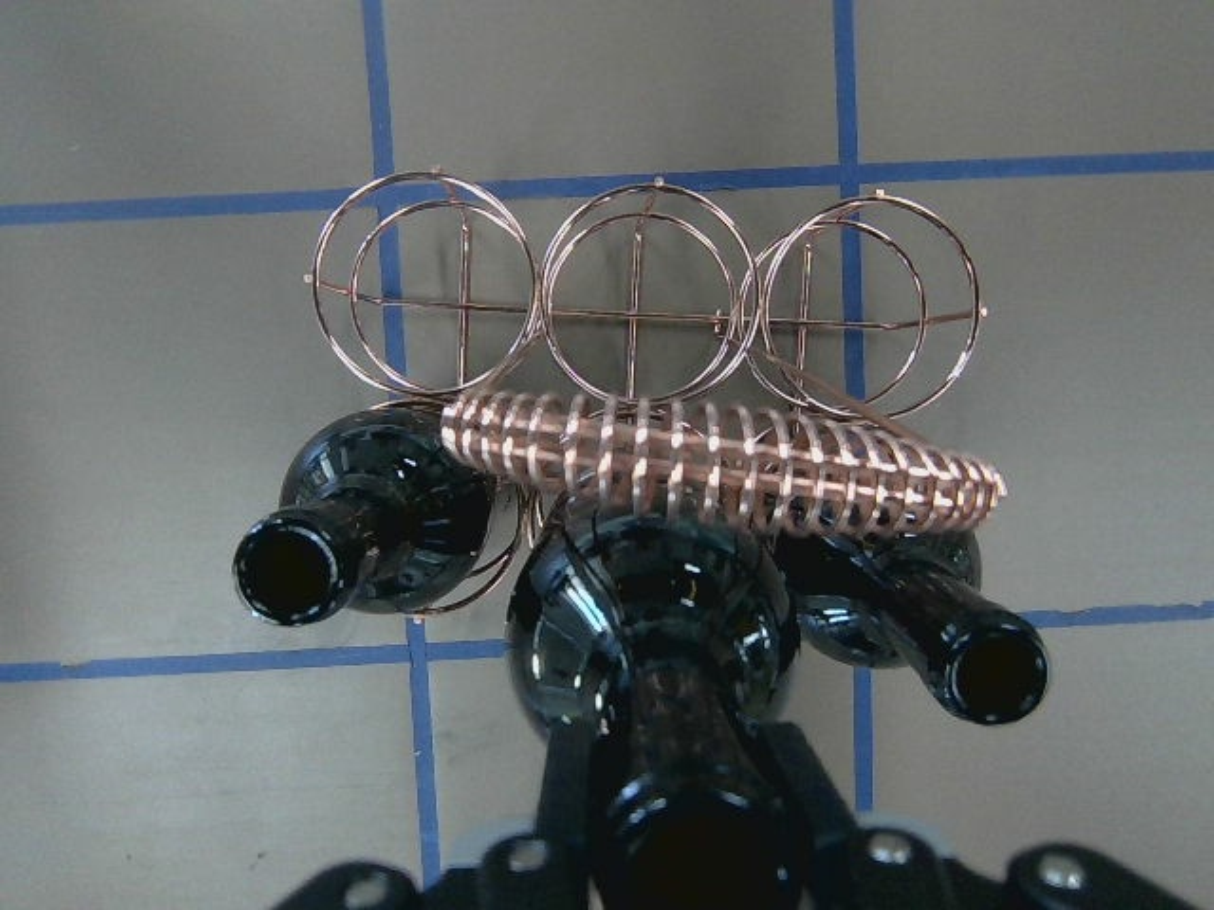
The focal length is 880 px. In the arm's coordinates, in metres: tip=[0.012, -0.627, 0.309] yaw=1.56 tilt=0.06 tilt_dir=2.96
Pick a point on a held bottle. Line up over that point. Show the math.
Held bottle: at (655, 628)
Going straight down, the gripper lands at: (630, 545)
Gap right in the image ~ -0.002 m
Gap up in the image ~ 0.023 m, ignoring height (the point only appears below the landing spot because of the viewpoint)
Image right, in the arm's axes = (cos(yaw), sin(yaw)) = (cos(1.56), sin(1.56)) = (0.011, 1.000)
Image up, in the arm's axes = (-sin(yaw), cos(yaw)) = (-1.000, 0.011)
Move = gap right * image right + gap up * image up = -0.002 * (0.011, 1.000) + 0.023 * (-1.000, 0.011) = (-0.023, -0.002) m
Goal = tip + move = (0.012, -0.627) + (-0.023, -0.002) = (-0.011, -0.629) m
Distance to move = sqrt((-0.023)**2 + (-0.002)**2) = 0.023 m
Lined up before the move (within 0.02 m)? 0.023 >= 0.02, so no
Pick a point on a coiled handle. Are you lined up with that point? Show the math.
Coiled handle: at (761, 465)
Going straight down, the gripper lands at: (630, 545)
Gap right in the image ~ 0.012 m
Gap up in the image ~ 0.058 m
Image right, in the arm's axes = (cos(yaw), sin(yaw)) = (cos(1.56), sin(1.56)) = (0.011, 1.000)
Image up, in the arm's axes = (-sin(yaw), cos(yaw)) = (-1.000, 0.011)
Move = gap right * image right + gap up * image up = 0.012 * (0.011, 1.000) + 0.058 * (-1.000, 0.011) = (-0.058, 0.013) m
Goal = tip + move = (0.012, -0.627) + (-0.058, 0.013) = (-0.046, -0.614) m
Distance to move = sqrt((-0.058)**2 + 0.013**2) = 0.059 m
Lined up (within 0.02 m)? 0.059 >= 0.02, so no
